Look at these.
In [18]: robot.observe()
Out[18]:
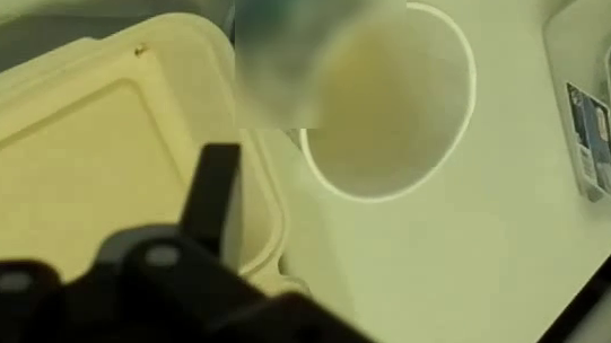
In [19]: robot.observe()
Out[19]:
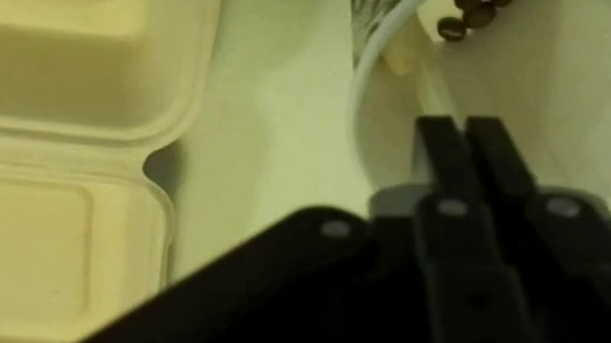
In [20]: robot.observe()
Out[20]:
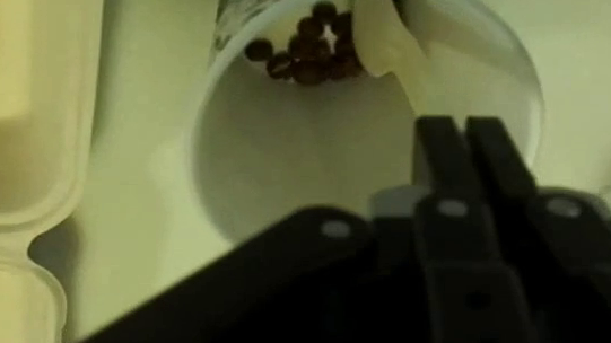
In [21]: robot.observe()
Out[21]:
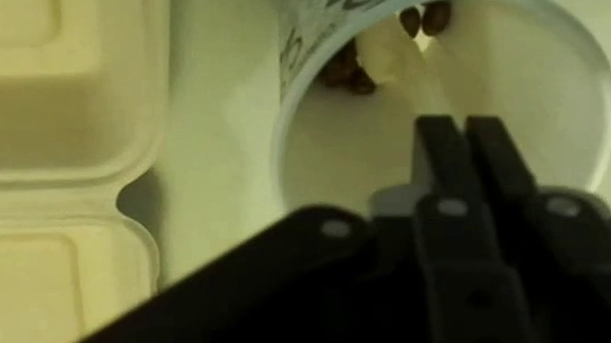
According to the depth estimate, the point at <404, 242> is 0.129 meters from the camera.
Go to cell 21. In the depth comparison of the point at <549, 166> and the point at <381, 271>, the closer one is the point at <381, 271>.
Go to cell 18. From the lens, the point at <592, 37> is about 0.536 meters away.
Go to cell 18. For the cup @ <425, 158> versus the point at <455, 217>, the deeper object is the point at <455, 217>.
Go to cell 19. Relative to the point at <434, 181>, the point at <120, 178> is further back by 0.149 meters.
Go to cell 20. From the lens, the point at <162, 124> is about 0.313 meters away.
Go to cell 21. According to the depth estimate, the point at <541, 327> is 0.120 meters from the camera.
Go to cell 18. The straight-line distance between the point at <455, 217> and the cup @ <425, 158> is 0.191 meters.
